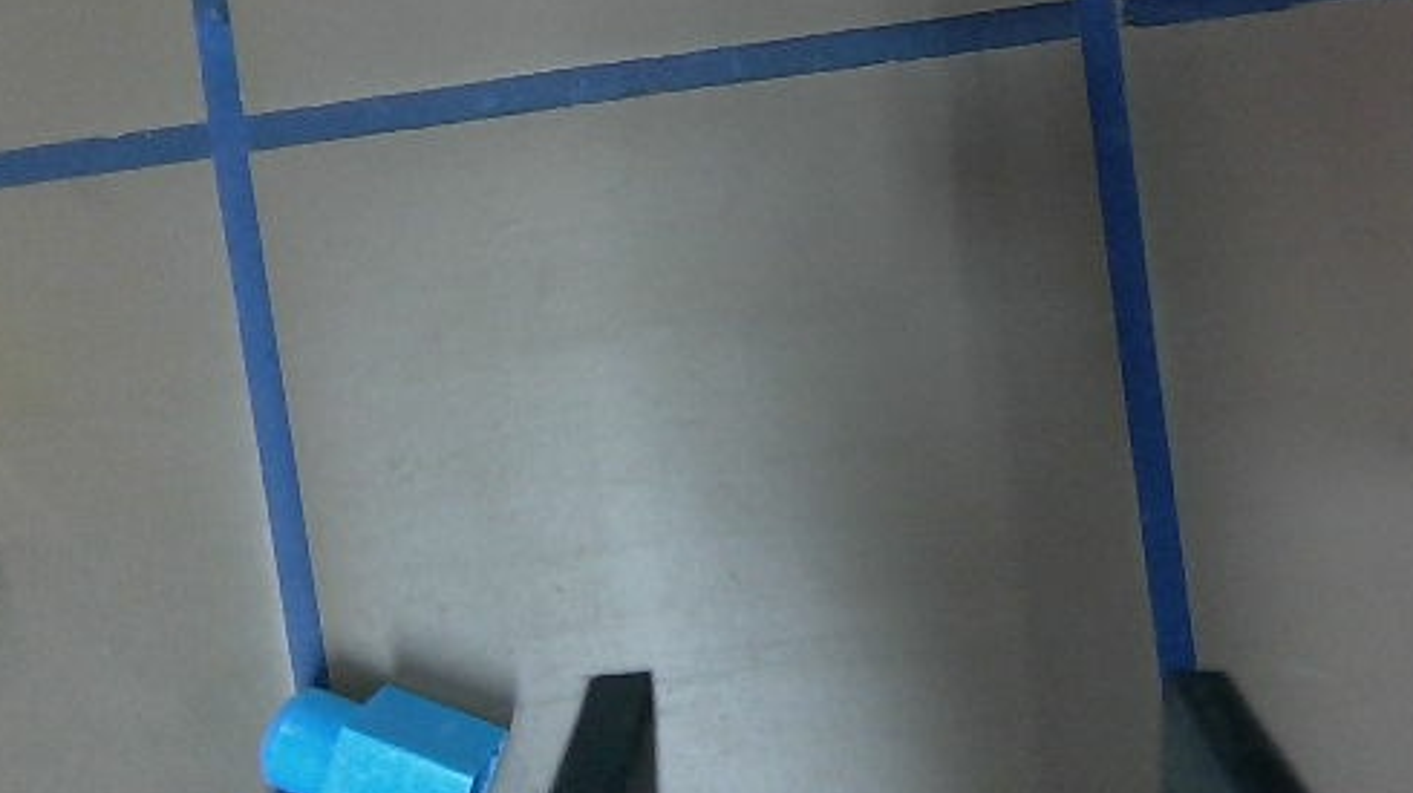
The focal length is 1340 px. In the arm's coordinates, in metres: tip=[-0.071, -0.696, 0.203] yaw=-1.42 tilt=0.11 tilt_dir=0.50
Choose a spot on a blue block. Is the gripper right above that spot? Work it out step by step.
Blue block: at (379, 780)
Spot straight below the gripper: (900, 450)
Offset right in the picture ~ -0.135 m
Offset up in the picture ~ -0.079 m
Picture right, in the arm's axes = (cos(yaw), sin(yaw)) = (cos(-1.42), sin(-1.42)) = (0.150, -0.989)
Picture up, in the arm's axes = (-sin(yaw), cos(yaw)) = (0.989, 0.150)
Move = offset right * picture right + offset up * picture up = -0.135 * (0.150, -0.989) + (-0.079) * (0.989, 0.150) = (-0.098, 0.122) m
Goal = tip + move = (-0.071, -0.696) + (-0.098, 0.122) = (-0.169, -0.574) m
Length of the move = sqrt((-0.098)**2 + 0.122**2) = 0.156 m
Lined up (within 0.02 m)? 0.156 >= 0.02, so no
